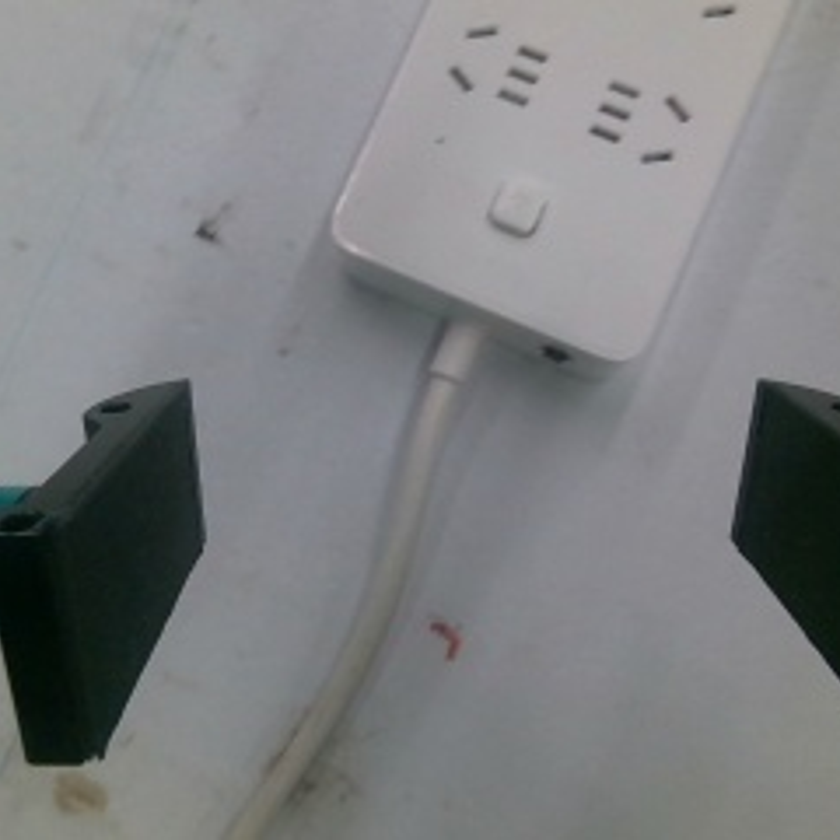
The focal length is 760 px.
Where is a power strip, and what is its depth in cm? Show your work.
Location: (547, 148)
Opposite edges: (399, 68), (709, 197)
Apparent size = sqrt((709 - 399)^2 + (197 - 68)^2) = 336 px
True size: about 8.6 cm
Depth = focal length * true size / apparent size = 760 * 8.6 / 336 = 19.5 cm
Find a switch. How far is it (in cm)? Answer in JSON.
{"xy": [519, 204], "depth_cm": 18.9}
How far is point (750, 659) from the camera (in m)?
0.204
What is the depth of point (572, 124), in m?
0.193
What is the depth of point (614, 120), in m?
0.193
